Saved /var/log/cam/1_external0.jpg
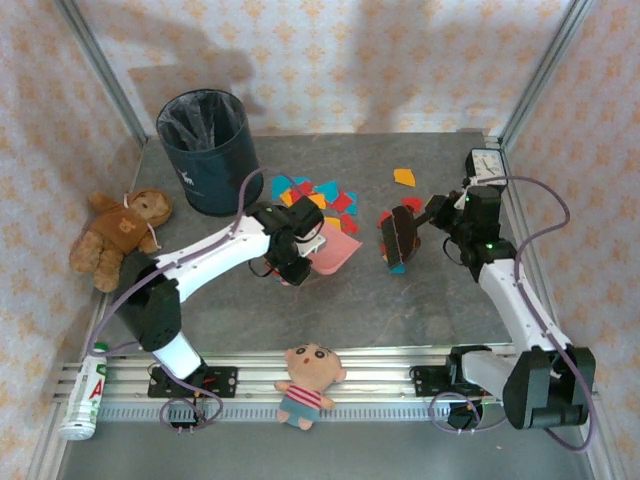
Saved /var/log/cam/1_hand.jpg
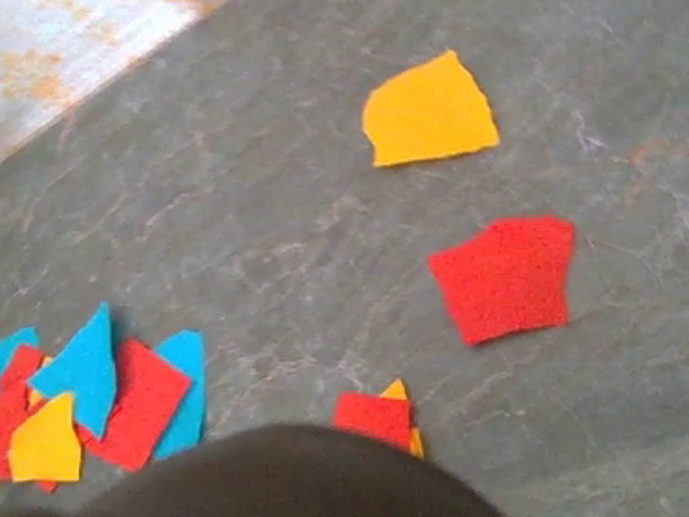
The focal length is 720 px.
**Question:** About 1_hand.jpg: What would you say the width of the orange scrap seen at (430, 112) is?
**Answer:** 62 millimetres

